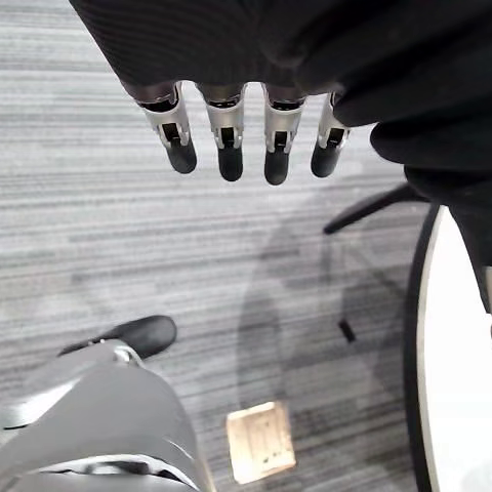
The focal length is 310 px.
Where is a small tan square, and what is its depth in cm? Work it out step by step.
Pixel: (259, 455)
Endpoints: (229, 447), (290, 437)
Apparent size = √((290 − 229)² + (447 − 437)²) = 62 px
Real size ≈ 10.8 cm
Distance = focal length × real size ÷ apparent size = 310 × 10.8 ÷ 62 = 54.0 cm
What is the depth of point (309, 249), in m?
0.630
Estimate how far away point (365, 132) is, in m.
0.712
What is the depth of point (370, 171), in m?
0.694
